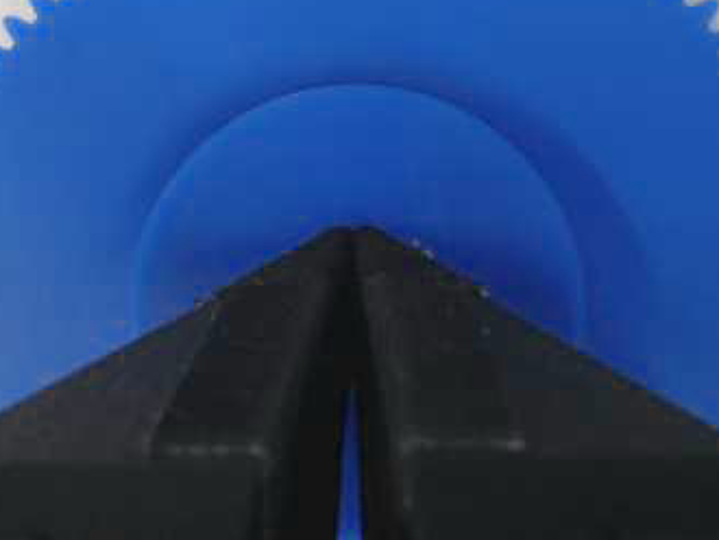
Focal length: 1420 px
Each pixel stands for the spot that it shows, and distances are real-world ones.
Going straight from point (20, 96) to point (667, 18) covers 8.3cm.
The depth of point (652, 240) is 17.7cm.
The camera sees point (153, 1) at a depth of 18.1cm.
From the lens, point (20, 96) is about 18.1cm away.
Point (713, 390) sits 17.6cm from the camera.
